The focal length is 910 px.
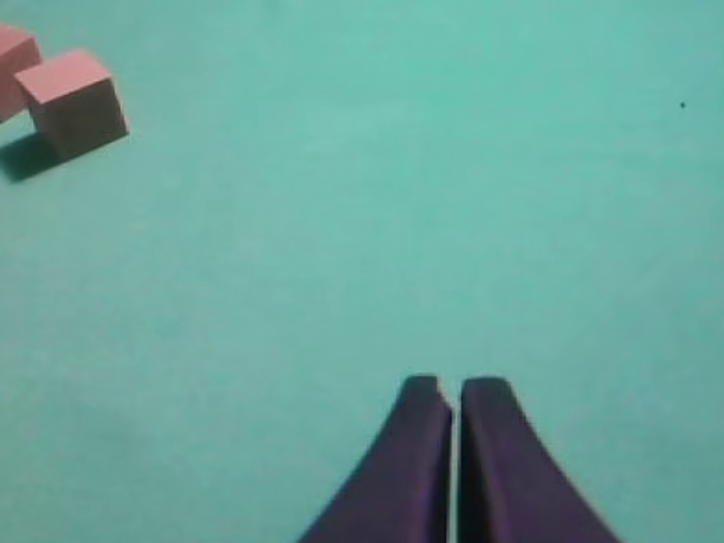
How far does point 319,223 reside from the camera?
0.335 m

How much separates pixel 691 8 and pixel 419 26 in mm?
138

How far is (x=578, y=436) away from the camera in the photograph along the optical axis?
26.2 centimetres

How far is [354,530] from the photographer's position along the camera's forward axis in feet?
0.275

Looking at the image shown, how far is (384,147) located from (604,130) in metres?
0.091

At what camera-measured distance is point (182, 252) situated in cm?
33.1

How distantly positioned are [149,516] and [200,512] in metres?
0.014

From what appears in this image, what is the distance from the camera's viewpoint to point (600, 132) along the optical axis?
0.363 metres

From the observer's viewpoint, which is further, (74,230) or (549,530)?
(74,230)

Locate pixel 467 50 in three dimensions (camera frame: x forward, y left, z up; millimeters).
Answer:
(415, -49, 103)

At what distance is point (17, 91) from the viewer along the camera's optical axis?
41.1 cm

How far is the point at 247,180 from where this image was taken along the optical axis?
0.357 metres

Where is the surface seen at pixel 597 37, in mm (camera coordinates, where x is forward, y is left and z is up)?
(418, -112, 111)

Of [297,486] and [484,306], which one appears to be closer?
[297,486]

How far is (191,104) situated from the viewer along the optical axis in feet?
1.310

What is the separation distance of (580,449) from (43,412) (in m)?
0.158

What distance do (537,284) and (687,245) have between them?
0.190 ft

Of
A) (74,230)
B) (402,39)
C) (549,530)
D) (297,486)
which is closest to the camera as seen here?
(549,530)

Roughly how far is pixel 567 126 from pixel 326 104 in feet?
0.339

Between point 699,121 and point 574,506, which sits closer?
point 574,506

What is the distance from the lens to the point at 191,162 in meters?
0.368

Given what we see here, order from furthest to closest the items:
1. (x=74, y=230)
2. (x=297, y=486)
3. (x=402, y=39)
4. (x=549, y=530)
(x=402, y=39) → (x=74, y=230) → (x=297, y=486) → (x=549, y=530)

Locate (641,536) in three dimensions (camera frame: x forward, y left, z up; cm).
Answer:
(23.9, -7.3, -6.8)
